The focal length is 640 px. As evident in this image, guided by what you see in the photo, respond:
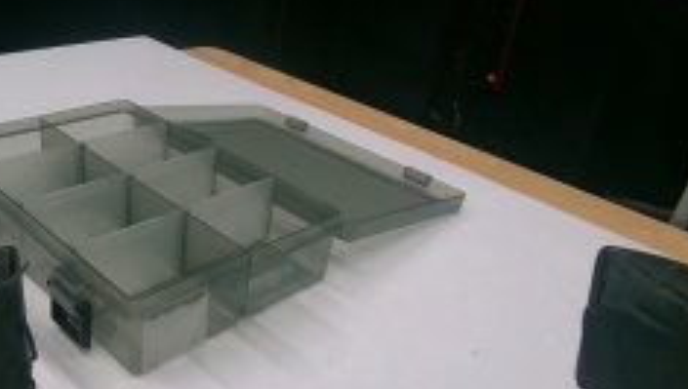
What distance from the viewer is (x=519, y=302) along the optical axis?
0.360m

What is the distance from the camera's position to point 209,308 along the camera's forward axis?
27.1 cm

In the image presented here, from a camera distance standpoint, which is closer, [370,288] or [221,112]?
[370,288]

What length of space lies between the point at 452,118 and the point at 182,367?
5.888ft

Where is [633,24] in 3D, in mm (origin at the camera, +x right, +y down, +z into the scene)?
(717, -424, 1760)

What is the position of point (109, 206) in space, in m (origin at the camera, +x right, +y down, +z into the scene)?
(-0.125, 0.006, 0.325)

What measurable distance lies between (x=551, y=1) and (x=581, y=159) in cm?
43.5

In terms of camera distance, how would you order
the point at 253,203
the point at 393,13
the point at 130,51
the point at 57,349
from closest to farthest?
the point at 57,349, the point at 253,203, the point at 130,51, the point at 393,13

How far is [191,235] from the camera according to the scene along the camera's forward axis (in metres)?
0.303

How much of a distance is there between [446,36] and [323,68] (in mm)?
379

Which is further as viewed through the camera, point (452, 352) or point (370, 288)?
point (370, 288)

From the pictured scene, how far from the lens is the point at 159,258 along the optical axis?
0.298 m

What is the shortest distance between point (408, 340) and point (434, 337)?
0.014 metres

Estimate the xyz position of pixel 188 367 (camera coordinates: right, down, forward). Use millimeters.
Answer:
(-67, 75, 265)

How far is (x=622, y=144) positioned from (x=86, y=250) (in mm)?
1904

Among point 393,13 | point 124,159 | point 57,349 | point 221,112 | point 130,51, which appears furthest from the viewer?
point 393,13

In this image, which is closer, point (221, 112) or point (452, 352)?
point (452, 352)

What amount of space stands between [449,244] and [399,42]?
1.599 metres

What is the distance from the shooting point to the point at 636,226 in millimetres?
493

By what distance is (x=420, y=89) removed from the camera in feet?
6.439

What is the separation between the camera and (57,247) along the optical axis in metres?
0.262

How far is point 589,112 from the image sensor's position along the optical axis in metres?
1.850

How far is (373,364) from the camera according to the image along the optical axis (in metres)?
0.292
